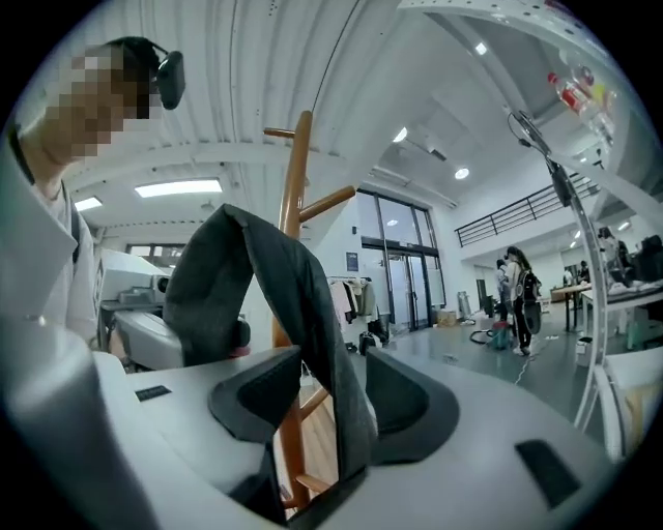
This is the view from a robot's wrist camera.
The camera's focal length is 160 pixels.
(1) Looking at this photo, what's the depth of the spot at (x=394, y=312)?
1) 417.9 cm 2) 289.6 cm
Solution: 1) 417.9 cm
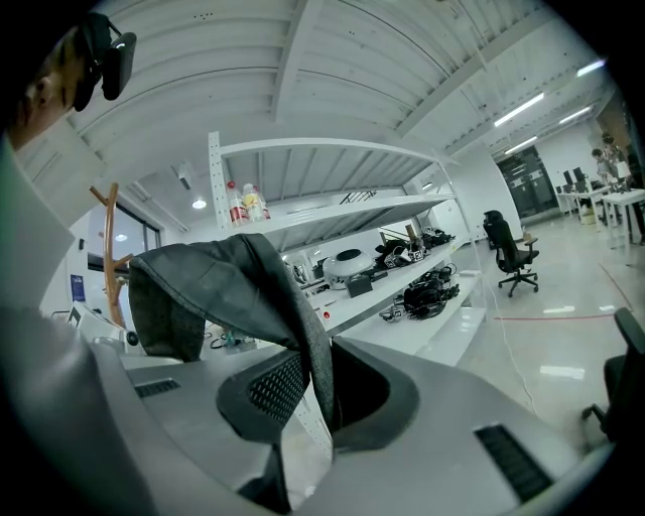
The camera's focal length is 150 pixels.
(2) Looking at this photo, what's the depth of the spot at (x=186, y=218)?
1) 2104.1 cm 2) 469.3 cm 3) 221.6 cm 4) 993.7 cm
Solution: 2) 469.3 cm
